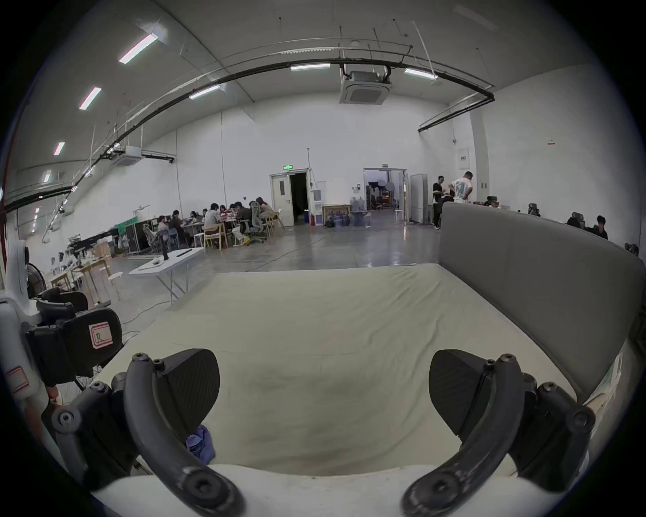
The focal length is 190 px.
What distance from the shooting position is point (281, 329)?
0.81m

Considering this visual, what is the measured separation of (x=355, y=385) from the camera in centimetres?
51.2

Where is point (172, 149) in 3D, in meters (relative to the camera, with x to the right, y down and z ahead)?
(-6.995, -5.054, 6.096)

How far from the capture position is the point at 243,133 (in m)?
6.10

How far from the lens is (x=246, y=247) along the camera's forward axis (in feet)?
15.11

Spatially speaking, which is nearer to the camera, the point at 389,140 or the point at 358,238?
the point at 358,238

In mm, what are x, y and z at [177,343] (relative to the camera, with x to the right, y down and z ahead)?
(-685, 400, 675)

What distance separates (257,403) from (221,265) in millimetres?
3499

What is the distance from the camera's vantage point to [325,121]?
5995 mm

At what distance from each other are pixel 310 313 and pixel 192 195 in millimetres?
8689

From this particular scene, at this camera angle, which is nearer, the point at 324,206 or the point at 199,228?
the point at 199,228

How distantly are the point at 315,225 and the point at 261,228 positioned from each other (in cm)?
261.1

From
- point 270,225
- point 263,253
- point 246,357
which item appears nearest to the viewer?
point 246,357

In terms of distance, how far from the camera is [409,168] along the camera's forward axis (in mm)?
6470

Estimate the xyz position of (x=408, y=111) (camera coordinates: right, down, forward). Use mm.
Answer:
(3458, -5950, 5705)

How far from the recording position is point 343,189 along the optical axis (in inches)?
267.91

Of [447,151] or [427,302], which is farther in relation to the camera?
[447,151]

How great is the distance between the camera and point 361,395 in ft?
1.56

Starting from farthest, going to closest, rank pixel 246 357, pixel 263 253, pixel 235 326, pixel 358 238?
pixel 358 238
pixel 263 253
pixel 235 326
pixel 246 357

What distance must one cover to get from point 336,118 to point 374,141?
5.529ft

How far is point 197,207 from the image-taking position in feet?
22.91

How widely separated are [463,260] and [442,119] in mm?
6340

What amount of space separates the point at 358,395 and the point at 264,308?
26.68 inches
